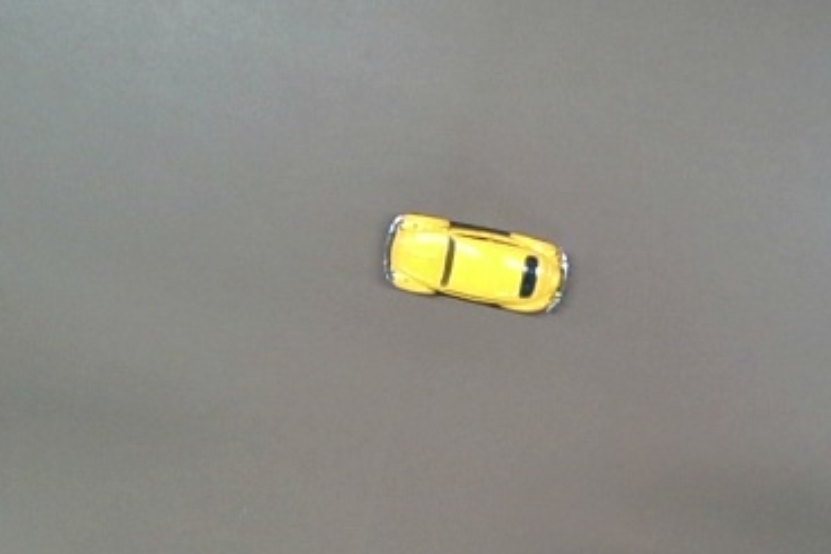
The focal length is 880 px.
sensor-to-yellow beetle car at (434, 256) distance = 53 cm
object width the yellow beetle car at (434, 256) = 5 cm
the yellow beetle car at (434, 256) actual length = 11 cm
